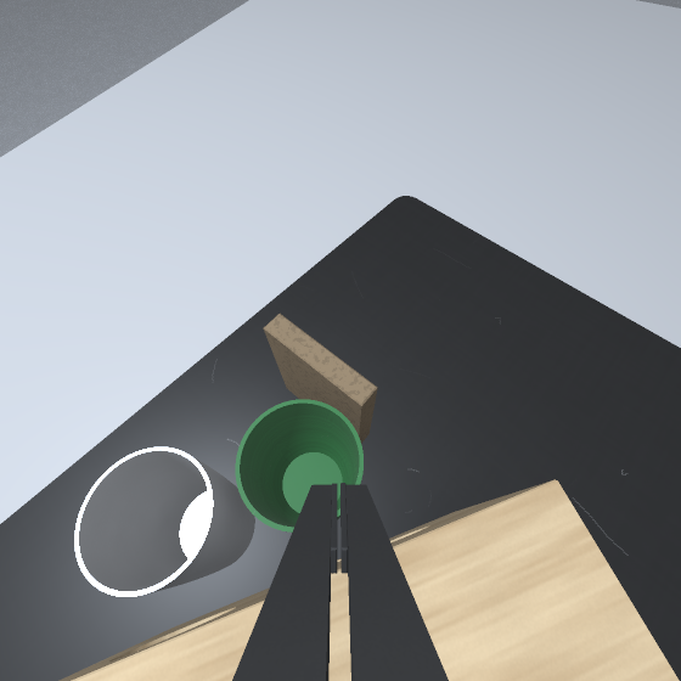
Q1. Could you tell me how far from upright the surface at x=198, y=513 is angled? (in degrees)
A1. 90 degrees

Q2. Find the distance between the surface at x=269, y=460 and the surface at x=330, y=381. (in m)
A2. 0.074 m

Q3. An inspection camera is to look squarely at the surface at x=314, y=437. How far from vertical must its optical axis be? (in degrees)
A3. 79 degrees

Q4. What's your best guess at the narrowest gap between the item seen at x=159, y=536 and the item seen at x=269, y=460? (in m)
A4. 0.006 m

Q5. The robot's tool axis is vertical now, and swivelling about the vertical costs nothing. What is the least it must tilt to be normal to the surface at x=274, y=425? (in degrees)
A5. 88 degrees

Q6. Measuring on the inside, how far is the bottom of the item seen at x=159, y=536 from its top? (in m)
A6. 0.091 m

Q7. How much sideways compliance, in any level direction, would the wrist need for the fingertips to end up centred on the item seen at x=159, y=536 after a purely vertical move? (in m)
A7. 0.079 m

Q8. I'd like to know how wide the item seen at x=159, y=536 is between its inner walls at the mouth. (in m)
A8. 0.051 m

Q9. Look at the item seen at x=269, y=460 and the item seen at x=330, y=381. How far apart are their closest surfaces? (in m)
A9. 0.006 m

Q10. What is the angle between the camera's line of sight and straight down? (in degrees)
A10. 29 degrees

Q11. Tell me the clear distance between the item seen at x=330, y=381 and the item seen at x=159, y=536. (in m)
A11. 0.066 m

